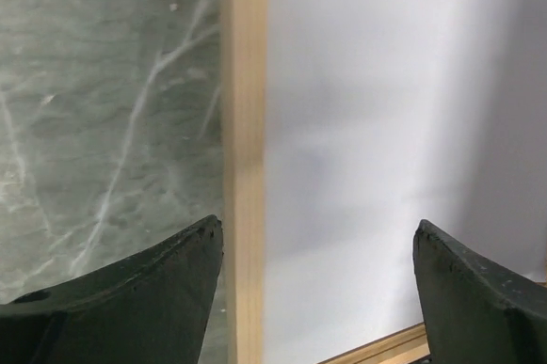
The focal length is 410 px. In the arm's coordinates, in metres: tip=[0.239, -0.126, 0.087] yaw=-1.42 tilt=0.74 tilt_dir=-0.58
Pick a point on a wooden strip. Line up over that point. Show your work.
Wooden strip: at (239, 133)
Going straight down, the gripper lands at: (258, 176)
Error right in the image ≈ -0.008 m
Error up in the image ≈ 0.022 m
Image right, in the arm's axes = (cos(yaw), sin(yaw)) = (cos(-1.42), sin(-1.42)) = (0.150, -0.989)
Image up, in the arm's axes = (-sin(yaw), cos(yaw)) = (0.989, 0.150)
Move = error right · image right + error up · image up = -0.008 · (0.150, -0.989) + 0.022 · (0.989, 0.150) = (0.021, 0.011) m
Goal = tip + move = (0.239, -0.126) + (0.021, 0.011) = (0.260, -0.115) m
Distance to move = √(0.021² + 0.011²) = 0.024 m
Already lined up (within 0.02 m)? 0.024 ≥ 0.02, so no
